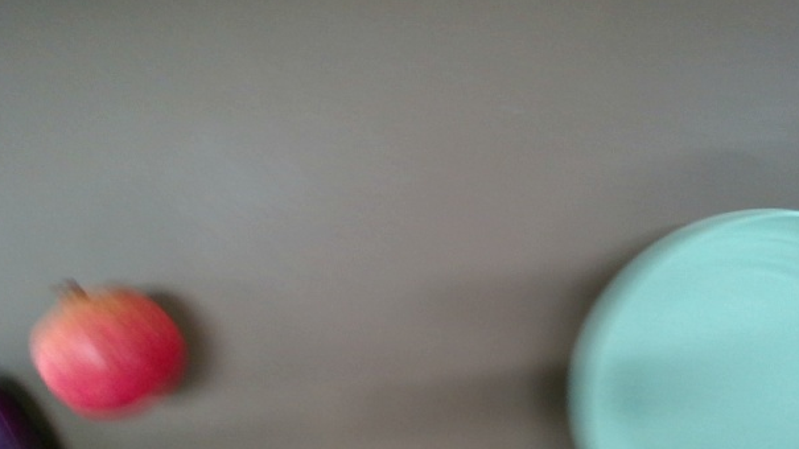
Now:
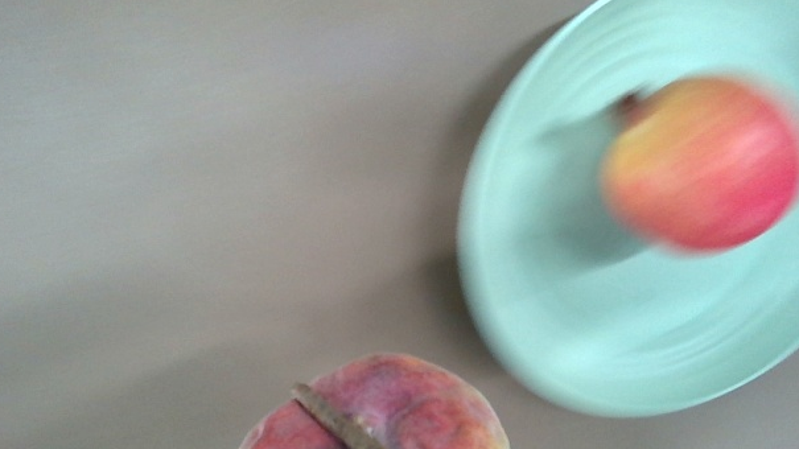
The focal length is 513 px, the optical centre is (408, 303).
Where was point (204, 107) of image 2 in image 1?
[415, 239]
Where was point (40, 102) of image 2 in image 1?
[308, 214]
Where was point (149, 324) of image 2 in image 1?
[323, 384]
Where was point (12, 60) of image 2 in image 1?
[302, 186]
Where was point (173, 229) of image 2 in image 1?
[365, 318]
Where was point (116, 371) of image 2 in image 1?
[284, 415]
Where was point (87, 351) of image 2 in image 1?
[269, 394]
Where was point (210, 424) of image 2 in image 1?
out of view
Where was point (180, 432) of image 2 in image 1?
out of view
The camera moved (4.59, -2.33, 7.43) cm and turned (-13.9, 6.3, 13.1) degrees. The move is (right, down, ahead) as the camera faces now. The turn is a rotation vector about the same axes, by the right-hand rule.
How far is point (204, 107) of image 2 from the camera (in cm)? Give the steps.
In image 1: (415, 239)
Lens distortion: small
With the camera's turn undone = (415, 239) rotated by (13.9, -6.3, -13.1) degrees = (327, 113)
Parallax in x = 327 − 204 = 123 px
Pixels from centre = 327 − 408 = -81 px
Depth = (focal length × move right − pixels from centre × move ahead) ÷ parallax = (513 × 4.59 − (-81) × 7.43) ÷ 123 = (2354.67 − (-601.83)) ÷ 123 = 2956.5 ÷ 123 = 24.0 cm
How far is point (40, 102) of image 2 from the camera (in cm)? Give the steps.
In image 1: (308, 214)
Lens distortion: small
With the camera's turn undone = (308, 214) rotated by (13.9, -6.3, -13.1) degrees = (204, 109)
Parallax in x = 204 − 40 = 164 px
Pixels from centre = 204 − 408 = -204 px
Depth = (focal length × move right − pixels from centre × move ahead) ÷ parallax = (513 × 4.59 − (-204) × 7.43) ÷ 164 = (2354.67 − (-1515.72)) ÷ 164 = 3870.39 ÷ 164 = 23.6 cm
